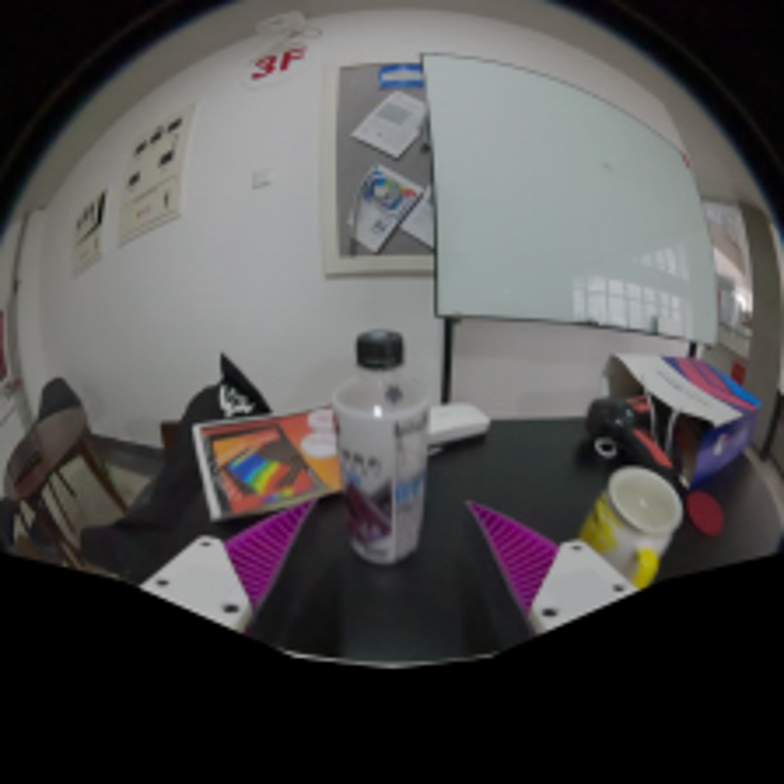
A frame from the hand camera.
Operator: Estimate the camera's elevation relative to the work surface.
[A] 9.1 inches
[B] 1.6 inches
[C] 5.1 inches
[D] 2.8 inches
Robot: A
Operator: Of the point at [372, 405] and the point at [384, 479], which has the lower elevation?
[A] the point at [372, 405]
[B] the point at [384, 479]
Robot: B
